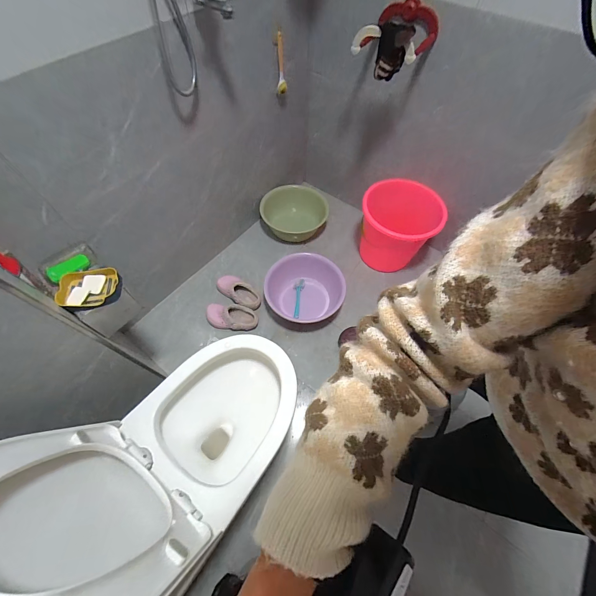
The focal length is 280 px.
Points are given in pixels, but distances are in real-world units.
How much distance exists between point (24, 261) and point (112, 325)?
1.059ft

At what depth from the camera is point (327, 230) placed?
1520 mm

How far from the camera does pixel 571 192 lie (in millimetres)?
141

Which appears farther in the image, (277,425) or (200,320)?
(200,320)

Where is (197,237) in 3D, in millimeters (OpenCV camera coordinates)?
(-451, -272, 1245)

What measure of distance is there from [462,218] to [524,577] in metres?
1.306

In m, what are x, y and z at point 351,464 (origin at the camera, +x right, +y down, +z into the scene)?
(0.034, 0.107, 0.178)

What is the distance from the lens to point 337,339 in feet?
4.004

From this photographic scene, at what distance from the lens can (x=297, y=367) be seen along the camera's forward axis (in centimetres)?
116.5

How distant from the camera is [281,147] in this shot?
1332mm

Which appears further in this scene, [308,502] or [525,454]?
[525,454]

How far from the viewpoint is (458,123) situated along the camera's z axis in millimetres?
1077

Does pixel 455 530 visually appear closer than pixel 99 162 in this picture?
No

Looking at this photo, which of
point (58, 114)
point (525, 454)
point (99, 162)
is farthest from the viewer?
point (99, 162)

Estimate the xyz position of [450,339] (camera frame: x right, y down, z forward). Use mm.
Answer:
(100, 27, 182)

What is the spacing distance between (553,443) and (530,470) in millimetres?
104

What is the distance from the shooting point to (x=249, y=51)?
956 mm

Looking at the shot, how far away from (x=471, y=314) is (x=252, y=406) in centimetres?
88.5

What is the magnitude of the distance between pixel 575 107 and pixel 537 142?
0.409ft

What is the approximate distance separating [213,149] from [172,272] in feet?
1.784

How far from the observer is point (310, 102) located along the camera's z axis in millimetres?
1220

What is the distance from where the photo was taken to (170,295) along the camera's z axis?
1.270 meters

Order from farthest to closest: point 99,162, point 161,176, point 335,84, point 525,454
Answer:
point 335,84 → point 161,176 → point 99,162 → point 525,454
